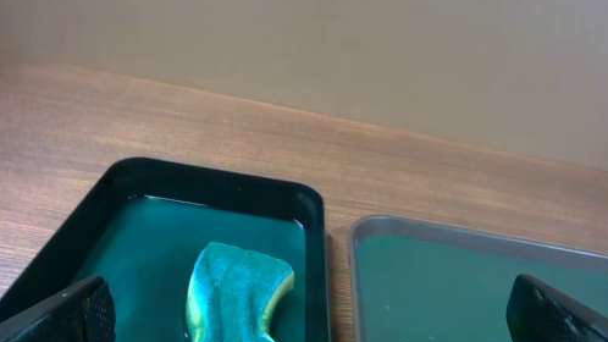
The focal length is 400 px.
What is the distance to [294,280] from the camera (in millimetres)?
320

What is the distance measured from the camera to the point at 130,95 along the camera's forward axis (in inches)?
21.28

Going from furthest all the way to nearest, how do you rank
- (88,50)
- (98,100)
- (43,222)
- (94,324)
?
(88,50)
(98,100)
(43,222)
(94,324)

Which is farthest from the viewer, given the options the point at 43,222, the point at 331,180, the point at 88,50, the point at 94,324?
the point at 88,50

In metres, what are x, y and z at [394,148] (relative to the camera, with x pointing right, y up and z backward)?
(0.129, 0.032, -0.561)

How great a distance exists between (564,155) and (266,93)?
0.49 metres

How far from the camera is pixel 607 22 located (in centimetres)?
51.9

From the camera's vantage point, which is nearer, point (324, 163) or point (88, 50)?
point (324, 163)

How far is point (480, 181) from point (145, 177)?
0.41 metres

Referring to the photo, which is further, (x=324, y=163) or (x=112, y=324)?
(x=324, y=163)

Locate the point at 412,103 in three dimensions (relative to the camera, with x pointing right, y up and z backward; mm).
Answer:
(164, 103, -596)

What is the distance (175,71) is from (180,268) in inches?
14.53

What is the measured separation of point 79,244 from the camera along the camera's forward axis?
0.958ft

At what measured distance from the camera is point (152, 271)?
0.984 feet

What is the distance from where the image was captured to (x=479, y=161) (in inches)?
22.61

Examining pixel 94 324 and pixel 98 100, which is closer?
pixel 94 324

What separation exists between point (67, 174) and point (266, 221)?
0.645 ft

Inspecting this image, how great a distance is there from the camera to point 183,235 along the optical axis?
33.6 cm

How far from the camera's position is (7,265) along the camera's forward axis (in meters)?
0.28

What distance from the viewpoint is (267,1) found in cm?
52.5

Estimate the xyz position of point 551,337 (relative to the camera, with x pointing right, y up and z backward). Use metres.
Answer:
(0.049, -0.033, -0.078)

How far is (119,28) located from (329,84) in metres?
0.31

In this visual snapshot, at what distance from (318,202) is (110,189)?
6.89 inches
